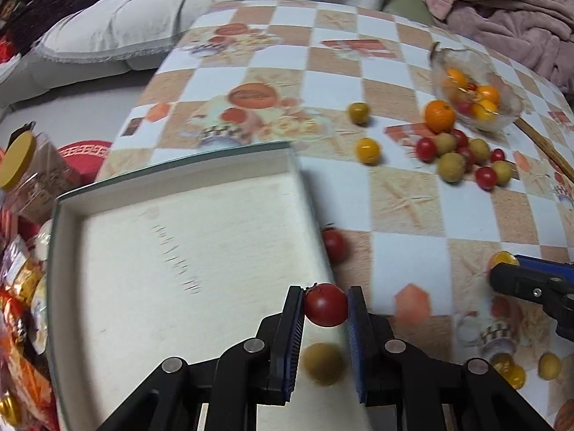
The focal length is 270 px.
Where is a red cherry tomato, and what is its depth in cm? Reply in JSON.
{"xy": [324, 302], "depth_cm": 11.1}
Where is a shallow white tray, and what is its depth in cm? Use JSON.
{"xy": [173, 258], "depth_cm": 17.0}
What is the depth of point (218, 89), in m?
0.246
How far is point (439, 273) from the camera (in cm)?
19.8
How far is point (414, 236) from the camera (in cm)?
20.8
